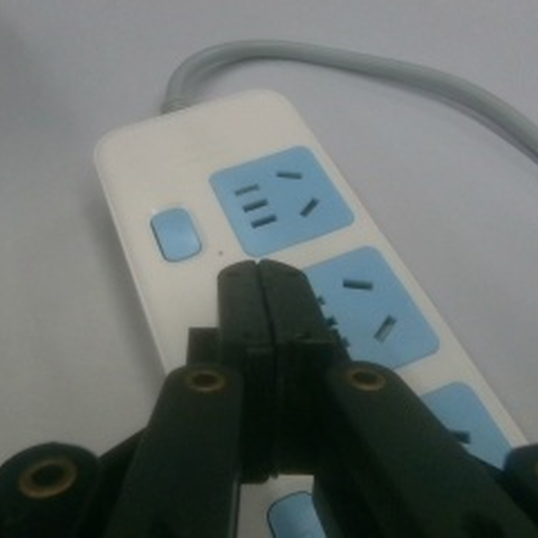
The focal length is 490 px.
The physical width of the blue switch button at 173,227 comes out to 1.1 cm.
